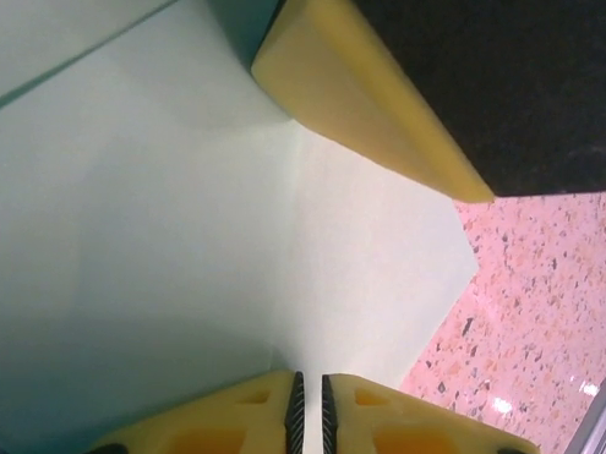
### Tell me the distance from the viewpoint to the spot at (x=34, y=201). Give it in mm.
63

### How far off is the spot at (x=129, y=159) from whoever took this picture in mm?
70

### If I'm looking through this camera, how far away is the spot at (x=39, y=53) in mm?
61

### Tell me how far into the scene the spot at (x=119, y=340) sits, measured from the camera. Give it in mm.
73

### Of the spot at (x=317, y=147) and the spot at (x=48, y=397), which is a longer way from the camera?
spot at (x=317, y=147)

